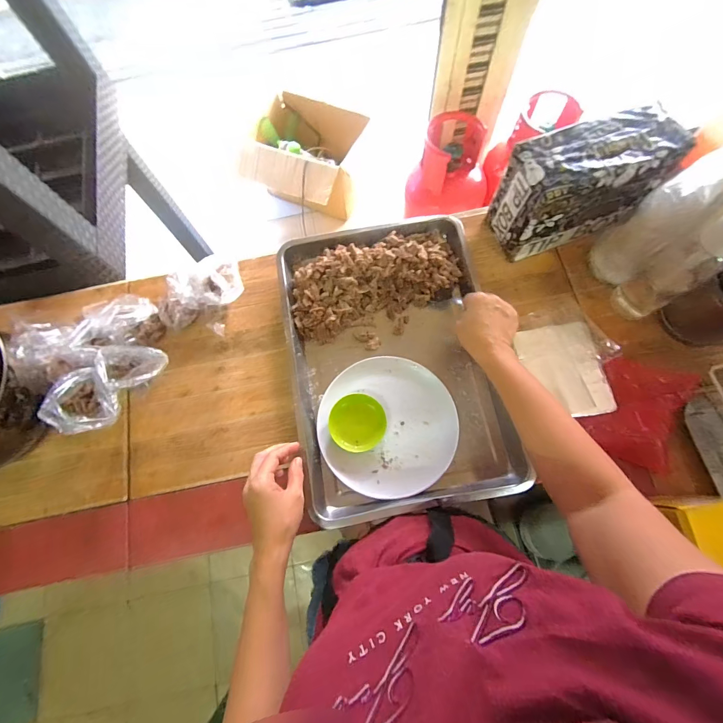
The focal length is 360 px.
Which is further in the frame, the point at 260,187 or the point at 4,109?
the point at 260,187

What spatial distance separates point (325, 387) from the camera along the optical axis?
60.4 centimetres

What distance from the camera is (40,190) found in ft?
1.944

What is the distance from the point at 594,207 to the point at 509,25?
80.0 cm

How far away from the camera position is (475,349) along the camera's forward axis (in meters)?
0.489

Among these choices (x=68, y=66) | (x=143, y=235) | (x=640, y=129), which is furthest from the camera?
(x=143, y=235)

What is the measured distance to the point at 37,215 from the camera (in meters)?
0.588

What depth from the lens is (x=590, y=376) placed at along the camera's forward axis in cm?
58.3

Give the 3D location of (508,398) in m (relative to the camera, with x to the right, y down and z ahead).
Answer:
(0.186, 0.047, 0.451)

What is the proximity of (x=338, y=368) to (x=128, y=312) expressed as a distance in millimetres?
350

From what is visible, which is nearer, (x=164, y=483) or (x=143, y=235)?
(x=164, y=483)

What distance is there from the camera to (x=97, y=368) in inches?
20.86

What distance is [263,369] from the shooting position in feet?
2.043

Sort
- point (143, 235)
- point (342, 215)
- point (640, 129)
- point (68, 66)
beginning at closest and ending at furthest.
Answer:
point (640, 129)
point (68, 66)
point (143, 235)
point (342, 215)

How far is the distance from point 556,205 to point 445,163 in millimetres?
698

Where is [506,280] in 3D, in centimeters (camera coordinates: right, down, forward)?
(26.7, -14.9, 65.3)

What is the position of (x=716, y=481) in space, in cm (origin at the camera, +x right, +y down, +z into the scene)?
(52.2, 17.6, 52.3)

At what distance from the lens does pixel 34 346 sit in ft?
1.763

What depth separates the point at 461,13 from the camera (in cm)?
92.9

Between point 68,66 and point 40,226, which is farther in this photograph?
point 68,66

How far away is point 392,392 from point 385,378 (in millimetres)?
26

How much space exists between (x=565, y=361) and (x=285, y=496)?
1.613 ft

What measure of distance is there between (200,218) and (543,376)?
1443 mm
